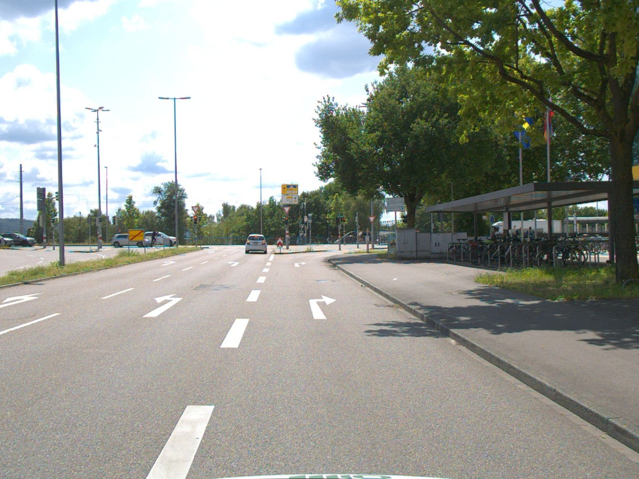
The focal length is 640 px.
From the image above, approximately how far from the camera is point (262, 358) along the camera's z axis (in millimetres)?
8170

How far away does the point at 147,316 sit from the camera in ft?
38.9

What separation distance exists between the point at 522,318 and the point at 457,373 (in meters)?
4.21

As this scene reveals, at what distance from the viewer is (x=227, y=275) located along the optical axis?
24.6 metres

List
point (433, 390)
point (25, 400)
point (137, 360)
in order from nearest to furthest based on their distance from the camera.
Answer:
point (25, 400) < point (433, 390) < point (137, 360)

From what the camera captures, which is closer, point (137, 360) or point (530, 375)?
point (530, 375)

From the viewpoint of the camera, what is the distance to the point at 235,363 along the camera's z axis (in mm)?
7701

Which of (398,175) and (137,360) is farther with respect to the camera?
(398,175)

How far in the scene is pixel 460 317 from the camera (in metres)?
11.5

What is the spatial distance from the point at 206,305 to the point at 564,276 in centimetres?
988

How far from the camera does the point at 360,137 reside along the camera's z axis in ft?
121

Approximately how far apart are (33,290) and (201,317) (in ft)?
25.0

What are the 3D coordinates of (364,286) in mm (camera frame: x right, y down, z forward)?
(1341, 1367, 19579)

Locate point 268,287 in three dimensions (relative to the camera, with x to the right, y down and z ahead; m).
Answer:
(-1.53, 1.36, 19.11)

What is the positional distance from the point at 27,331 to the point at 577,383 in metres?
8.02

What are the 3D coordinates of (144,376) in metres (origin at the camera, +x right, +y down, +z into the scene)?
(-1.88, 1.40, 6.92)

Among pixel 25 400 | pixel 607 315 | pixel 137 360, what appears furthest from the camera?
pixel 607 315

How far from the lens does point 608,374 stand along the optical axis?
6.75m

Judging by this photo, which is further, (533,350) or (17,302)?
(17,302)

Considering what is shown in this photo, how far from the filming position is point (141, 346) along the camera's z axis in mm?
8799

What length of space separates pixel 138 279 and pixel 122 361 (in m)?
15.2

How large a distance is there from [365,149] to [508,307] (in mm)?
23798

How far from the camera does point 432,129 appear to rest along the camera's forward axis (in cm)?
3398
